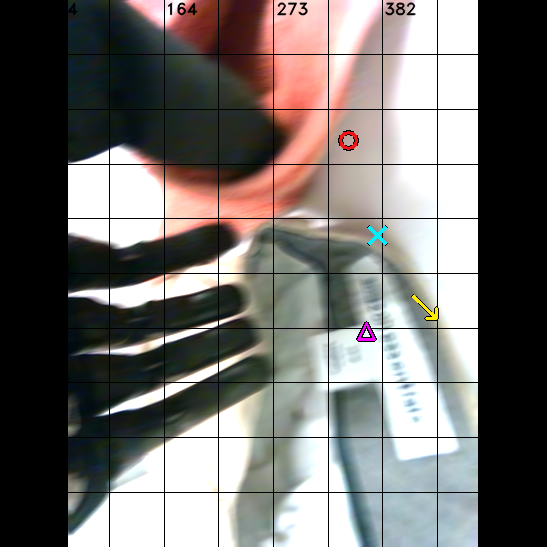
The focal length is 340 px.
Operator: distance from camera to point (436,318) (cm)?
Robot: around 11.2 cm
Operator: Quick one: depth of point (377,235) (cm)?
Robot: around 13.0 cm
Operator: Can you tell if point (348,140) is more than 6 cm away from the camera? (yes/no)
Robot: yes
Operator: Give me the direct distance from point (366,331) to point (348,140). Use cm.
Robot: around 7.6 cm
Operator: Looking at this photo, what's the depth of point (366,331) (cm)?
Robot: around 12.6 cm
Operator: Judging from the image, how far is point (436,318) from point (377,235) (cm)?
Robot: around 3.8 cm
